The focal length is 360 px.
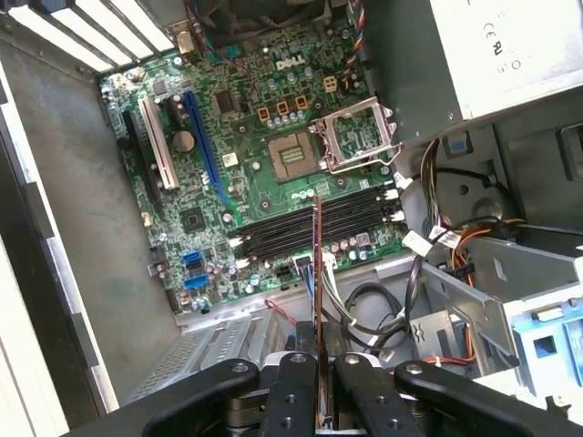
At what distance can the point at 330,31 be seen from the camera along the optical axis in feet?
1.07

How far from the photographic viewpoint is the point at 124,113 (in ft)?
1.11

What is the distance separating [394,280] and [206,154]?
221mm

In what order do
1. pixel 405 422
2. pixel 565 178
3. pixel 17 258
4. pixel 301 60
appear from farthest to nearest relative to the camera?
pixel 301 60, pixel 565 178, pixel 17 258, pixel 405 422

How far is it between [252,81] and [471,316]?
272 mm

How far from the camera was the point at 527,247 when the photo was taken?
25.4 cm

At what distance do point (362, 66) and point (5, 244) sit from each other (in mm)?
309

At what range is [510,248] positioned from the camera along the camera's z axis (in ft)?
0.87

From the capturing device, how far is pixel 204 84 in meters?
0.34

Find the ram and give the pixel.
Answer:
(317, 264)

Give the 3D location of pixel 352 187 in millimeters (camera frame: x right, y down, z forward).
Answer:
(58, -33, 343)

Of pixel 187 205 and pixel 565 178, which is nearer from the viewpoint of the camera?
pixel 565 178

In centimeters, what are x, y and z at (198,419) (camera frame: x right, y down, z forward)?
(-2.5, 5.2, 9.4)

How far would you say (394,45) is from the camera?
0.26 meters

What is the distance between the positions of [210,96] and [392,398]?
1.037ft

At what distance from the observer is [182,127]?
0.34 m

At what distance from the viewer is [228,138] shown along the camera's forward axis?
1.125 feet
